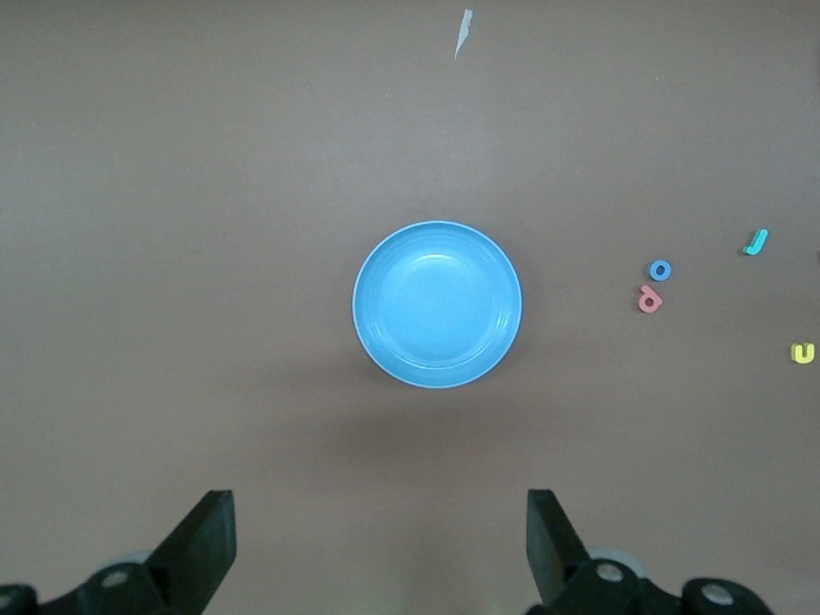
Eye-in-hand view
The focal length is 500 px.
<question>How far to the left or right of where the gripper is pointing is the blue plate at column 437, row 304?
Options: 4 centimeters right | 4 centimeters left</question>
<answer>4 centimeters right</answer>
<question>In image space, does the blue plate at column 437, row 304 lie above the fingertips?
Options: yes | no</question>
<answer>yes</answer>
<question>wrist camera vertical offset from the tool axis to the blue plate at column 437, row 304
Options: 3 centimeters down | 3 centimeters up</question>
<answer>3 centimeters up</answer>
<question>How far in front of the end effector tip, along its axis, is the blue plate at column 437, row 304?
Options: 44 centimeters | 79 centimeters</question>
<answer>44 centimeters</answer>
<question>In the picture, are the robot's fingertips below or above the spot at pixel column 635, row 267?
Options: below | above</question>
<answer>below</answer>
